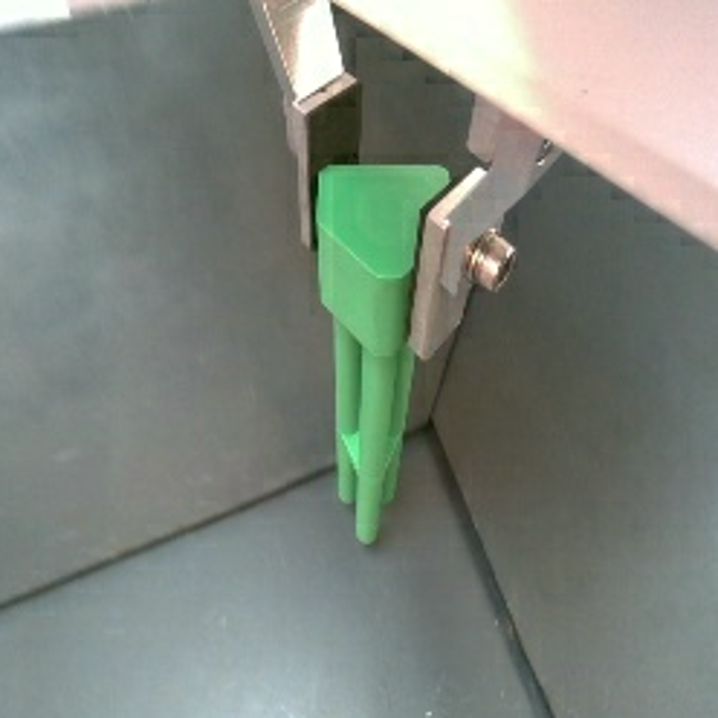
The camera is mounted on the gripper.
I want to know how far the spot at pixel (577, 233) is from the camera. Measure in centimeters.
24.8
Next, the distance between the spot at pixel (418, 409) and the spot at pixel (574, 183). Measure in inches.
5.2
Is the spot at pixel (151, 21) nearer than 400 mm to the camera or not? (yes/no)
yes
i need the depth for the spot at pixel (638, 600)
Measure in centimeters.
20.0
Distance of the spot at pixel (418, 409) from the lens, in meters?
0.287
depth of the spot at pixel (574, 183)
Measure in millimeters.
254
